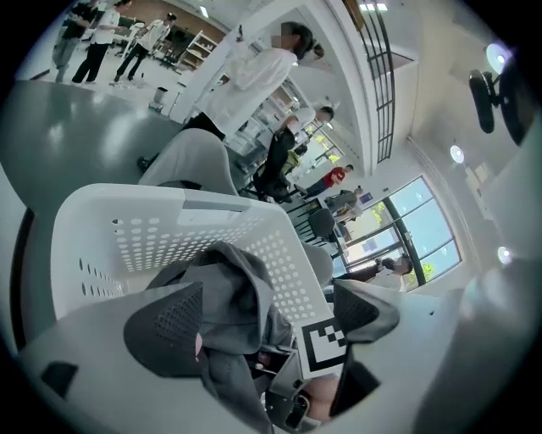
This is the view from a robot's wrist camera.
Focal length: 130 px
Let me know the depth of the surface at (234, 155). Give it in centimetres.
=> 232.9 centimetres
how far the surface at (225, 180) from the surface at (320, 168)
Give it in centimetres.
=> 524.6 centimetres
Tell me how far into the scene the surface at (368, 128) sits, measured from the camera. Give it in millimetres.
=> 2252 millimetres
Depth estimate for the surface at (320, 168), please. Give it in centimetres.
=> 495.9 centimetres
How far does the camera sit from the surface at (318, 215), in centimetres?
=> 205.4 centimetres
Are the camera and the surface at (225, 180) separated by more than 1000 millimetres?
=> no
